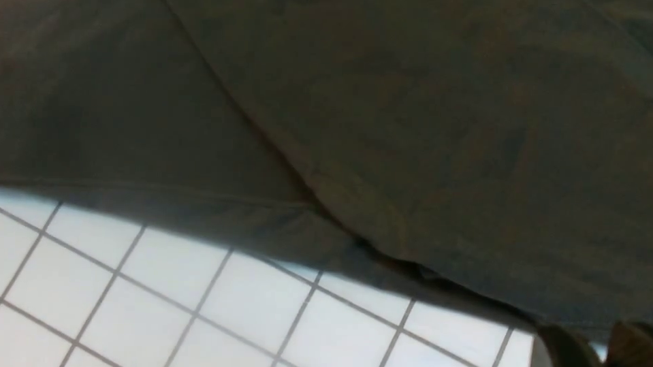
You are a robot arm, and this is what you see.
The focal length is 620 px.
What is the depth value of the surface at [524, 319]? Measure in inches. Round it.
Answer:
Around 12 inches.
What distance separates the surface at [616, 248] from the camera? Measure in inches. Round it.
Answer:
The depth is 12 inches.
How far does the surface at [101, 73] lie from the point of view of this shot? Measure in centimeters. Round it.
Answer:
37 centimeters from the camera.
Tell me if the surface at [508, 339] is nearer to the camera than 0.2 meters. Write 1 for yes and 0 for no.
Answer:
0
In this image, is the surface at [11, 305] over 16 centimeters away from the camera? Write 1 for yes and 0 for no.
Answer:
1
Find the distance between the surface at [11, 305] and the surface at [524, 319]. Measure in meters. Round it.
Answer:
Best guess: 0.27 meters.
